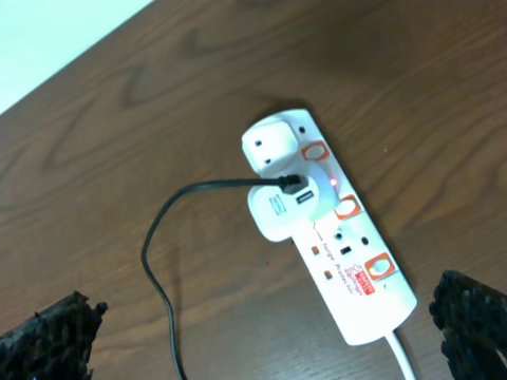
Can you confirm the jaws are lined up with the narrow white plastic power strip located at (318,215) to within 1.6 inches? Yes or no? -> no
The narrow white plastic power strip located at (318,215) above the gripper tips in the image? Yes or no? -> yes
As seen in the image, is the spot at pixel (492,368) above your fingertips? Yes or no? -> no
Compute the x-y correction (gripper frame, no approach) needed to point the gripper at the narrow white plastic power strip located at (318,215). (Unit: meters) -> right by 0.051 meters, then down by 0.057 meters
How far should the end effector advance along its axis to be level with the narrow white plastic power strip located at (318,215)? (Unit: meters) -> 0.159 meters
